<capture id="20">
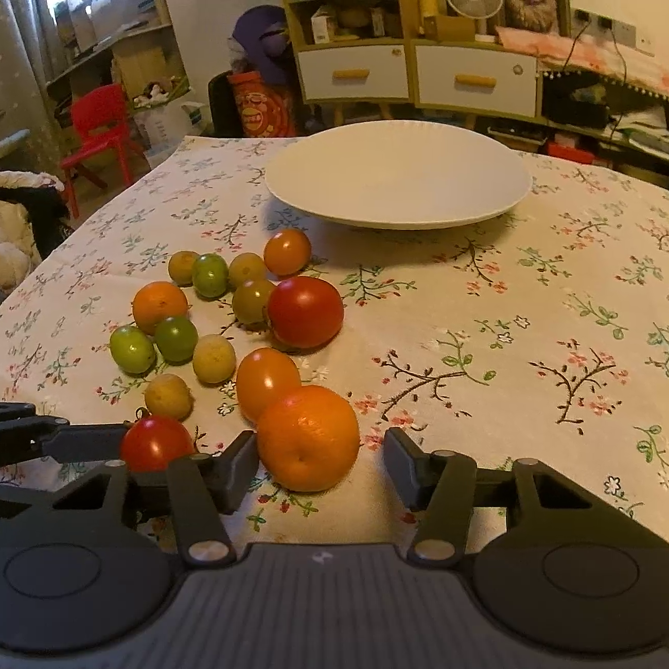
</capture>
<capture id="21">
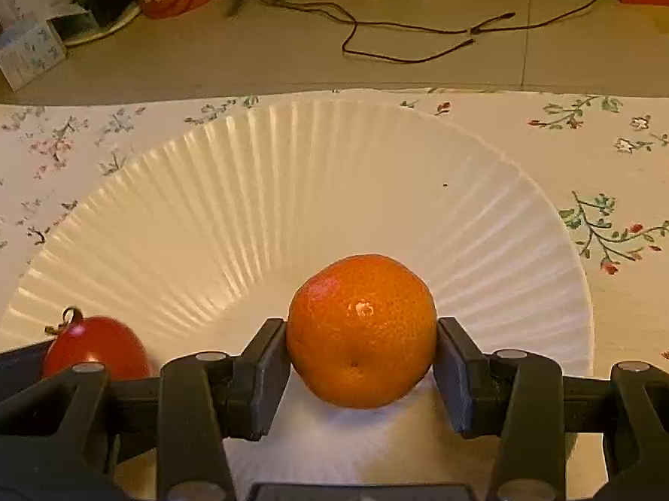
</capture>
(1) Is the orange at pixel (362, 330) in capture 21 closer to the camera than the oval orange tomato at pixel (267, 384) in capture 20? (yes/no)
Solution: yes
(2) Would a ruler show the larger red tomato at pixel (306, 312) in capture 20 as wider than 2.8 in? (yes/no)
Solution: no
